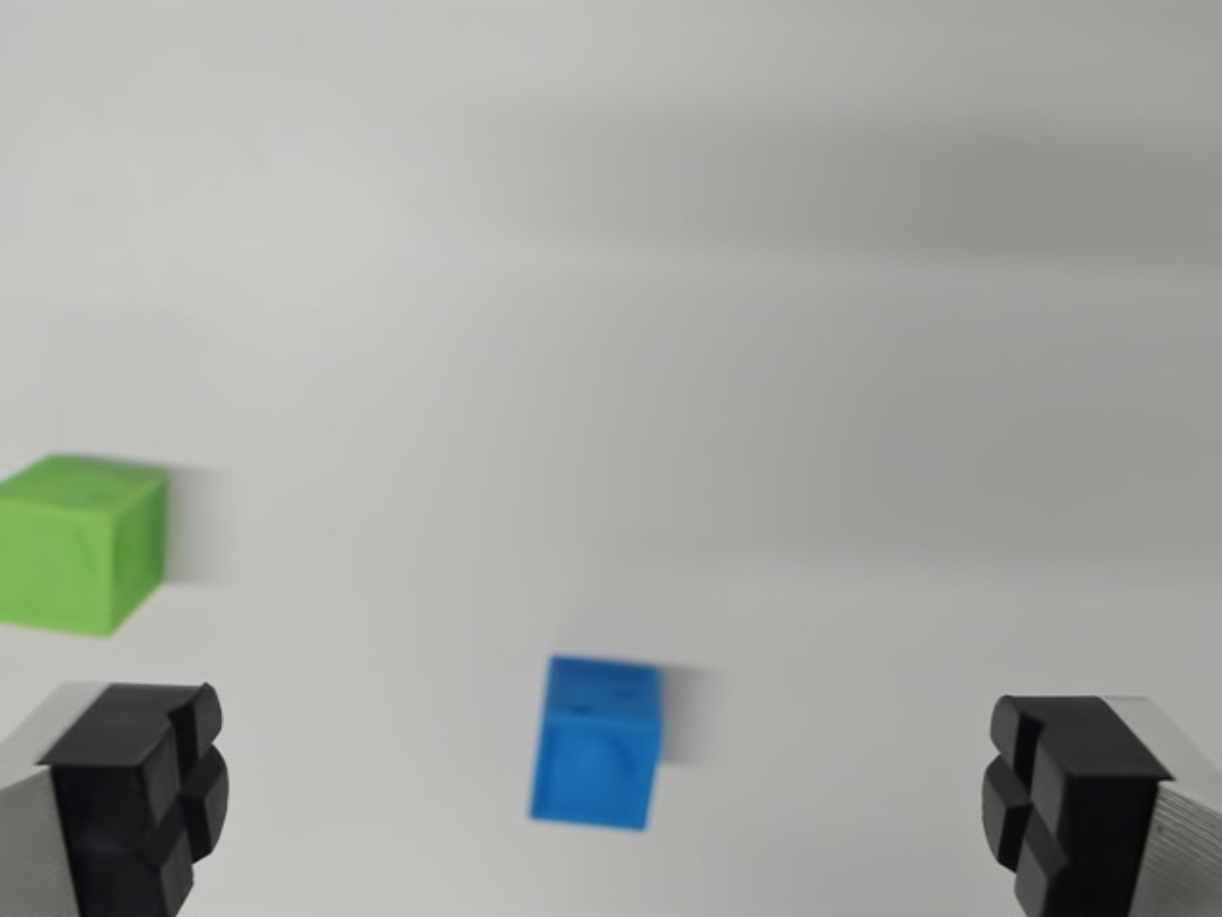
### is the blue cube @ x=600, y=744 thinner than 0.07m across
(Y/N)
Y

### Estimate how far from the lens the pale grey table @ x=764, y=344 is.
The depth is 42.6cm.

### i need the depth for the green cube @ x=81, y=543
I'd estimate 39.0cm.

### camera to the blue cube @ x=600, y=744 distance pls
Close to 42.3cm.

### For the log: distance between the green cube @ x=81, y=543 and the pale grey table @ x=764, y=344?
I get 29.4cm.

